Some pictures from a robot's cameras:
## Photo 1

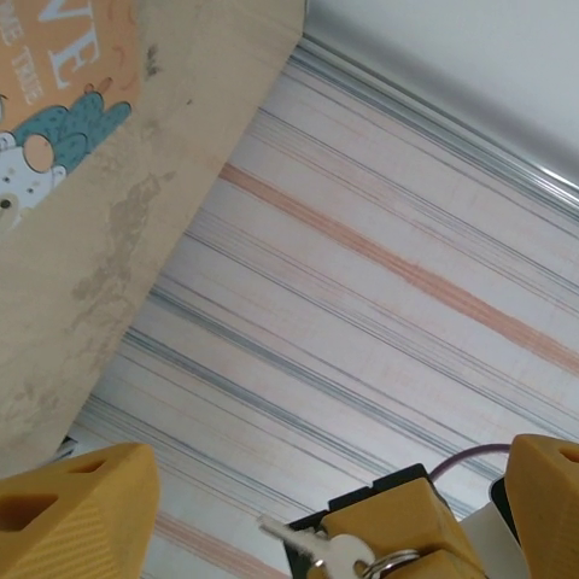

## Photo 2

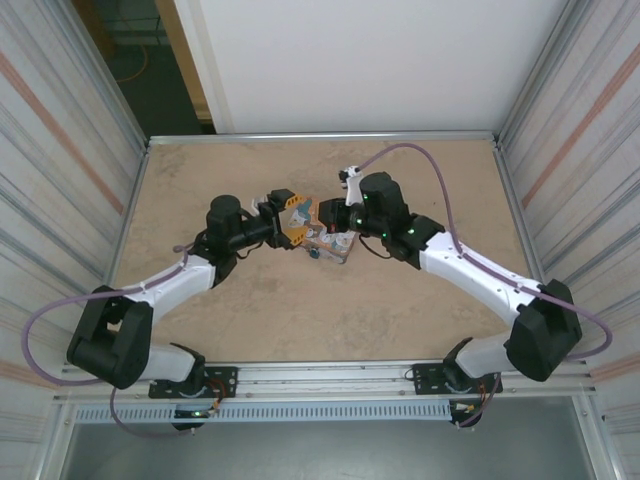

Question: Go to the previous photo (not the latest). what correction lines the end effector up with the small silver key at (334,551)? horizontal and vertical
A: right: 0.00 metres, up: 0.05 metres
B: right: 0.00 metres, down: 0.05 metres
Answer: B

